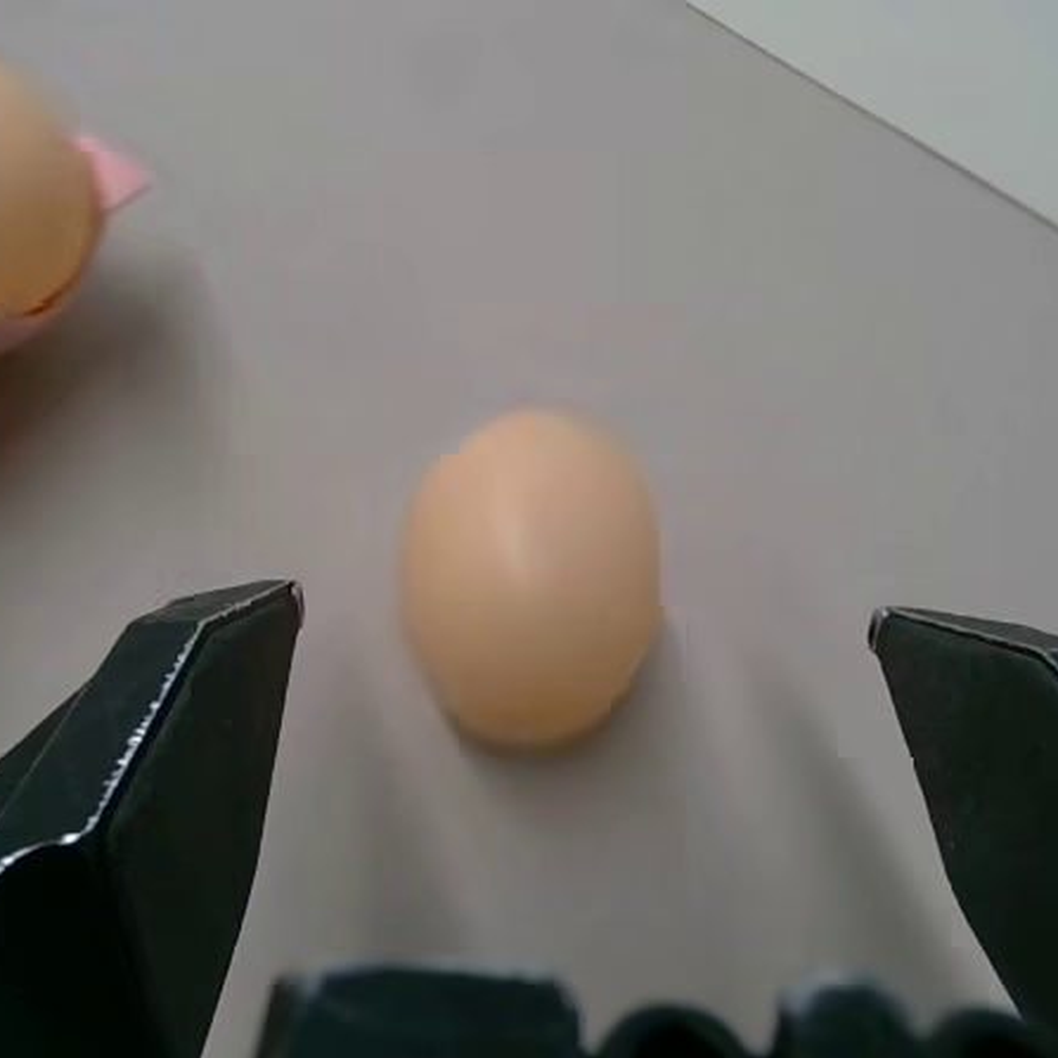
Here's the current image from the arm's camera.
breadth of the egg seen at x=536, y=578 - 39 mm
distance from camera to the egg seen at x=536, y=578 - 126 mm
